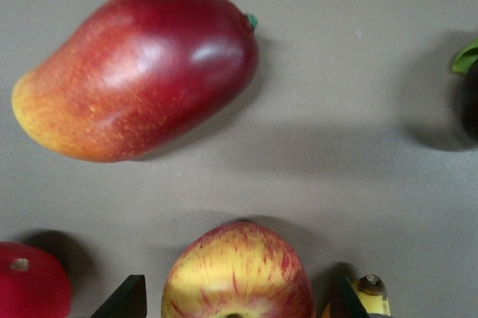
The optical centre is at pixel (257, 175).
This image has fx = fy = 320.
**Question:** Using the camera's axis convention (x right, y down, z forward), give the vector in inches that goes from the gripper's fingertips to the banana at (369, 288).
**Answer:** 2.8, -0.1, 0.1

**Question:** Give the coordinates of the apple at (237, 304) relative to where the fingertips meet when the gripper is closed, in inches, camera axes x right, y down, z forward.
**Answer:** 0.1, -0.3, -1.4

